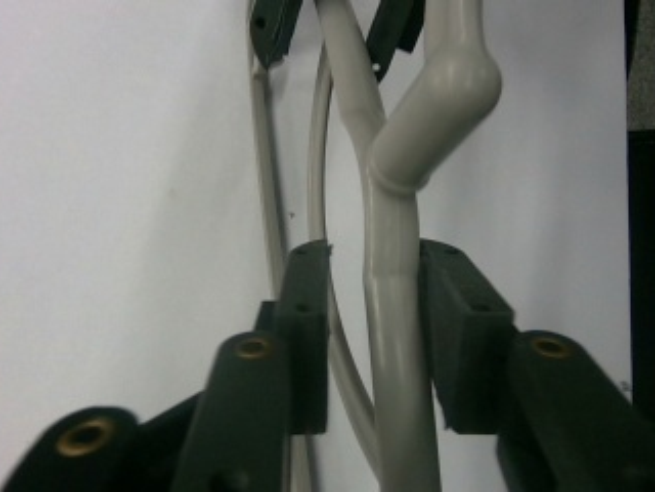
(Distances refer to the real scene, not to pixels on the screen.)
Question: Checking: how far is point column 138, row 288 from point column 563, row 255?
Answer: 17.2 cm

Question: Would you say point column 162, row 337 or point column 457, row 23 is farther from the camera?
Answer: point column 162, row 337

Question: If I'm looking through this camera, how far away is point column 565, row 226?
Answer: 16.4 cm

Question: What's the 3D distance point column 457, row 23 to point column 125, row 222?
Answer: 17.7 cm

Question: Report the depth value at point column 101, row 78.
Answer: 24.1 cm

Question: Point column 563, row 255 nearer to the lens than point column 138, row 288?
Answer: yes

